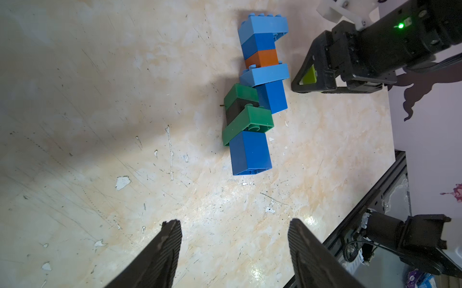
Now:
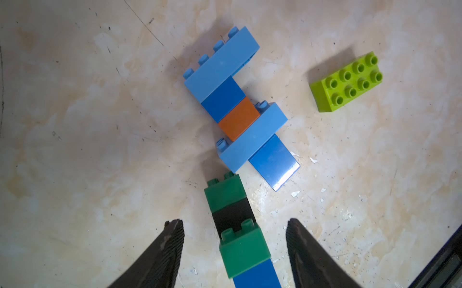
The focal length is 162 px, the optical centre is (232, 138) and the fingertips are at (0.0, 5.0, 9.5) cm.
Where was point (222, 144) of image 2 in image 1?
[253, 65]
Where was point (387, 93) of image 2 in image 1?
[327, 111]
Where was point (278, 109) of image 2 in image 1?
[286, 68]
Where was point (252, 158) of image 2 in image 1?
[267, 84]
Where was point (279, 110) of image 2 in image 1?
[287, 69]
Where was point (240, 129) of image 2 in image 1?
[266, 63]
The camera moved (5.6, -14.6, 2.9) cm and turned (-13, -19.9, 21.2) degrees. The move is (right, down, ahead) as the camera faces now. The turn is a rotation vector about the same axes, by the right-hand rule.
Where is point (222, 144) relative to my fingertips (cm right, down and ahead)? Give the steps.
Same point in image 1: (253, 65)
Lens distortion: small
Without the rotation = (253, 65) rotated by (13, 19.9, -21.2) degrees = (278, -10)
Disparity in y = -10 - 144 = -154 px
Pixels from centre = -10 - 138 = -148 px
Depth = (focal length × move down - pixels from centre × move ahead) / disparity = (162 × (-14.6) - (-148) × 2.9) / (-154) = (-2365.2 - (-429.2)) / (-154) = -1936 / (-154) = 12.6 cm
Right of the camera = (x - centre x) × depth / focal length = (222 - 232) × 12.6 / 162 = -0.8 cm
Down from the camera = (y - centre y) × depth / focal length = (144 - 138) × 12.6 / 162 = 0.5 cm
From the fingertips = (right, down, depth) - fingertips = (-0.8, 0.5, 12.6) - (0.0, 5.0, 9.5) = (-0.8, -4.5, 3.1) cm
Between the fingers? no
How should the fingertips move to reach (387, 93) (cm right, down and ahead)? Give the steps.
Same point in image 1: (327, 111)
Lens distortion: small
Without the rotation = (327, 111) rotated by (13, 19.9, -21.2) degrees = (409, -9)
Disparity in y = -9 - 93 = -102 px
Pixels from centre = -9 - 138 = -147 px
Depth = (focal length × move down - pixels from centre × move ahead) / disparity = (162 × (-14.6) - (-147) × 2.9) / (-102) = (-2365.2 - (-426.3)) / (-102) = -1938.9 / (-102) = 19.0 cm
Right of the camera ≈ 18.3 cm
Down from the camera ≈ -4.9 cm
From the fingertips = (right, down, depth) - fingertips = (18.3, -4.9, 19.0) - (0.0, 5.0, 9.5) = (18.3, -9.9, 9.5) cm
Between the fingers? no
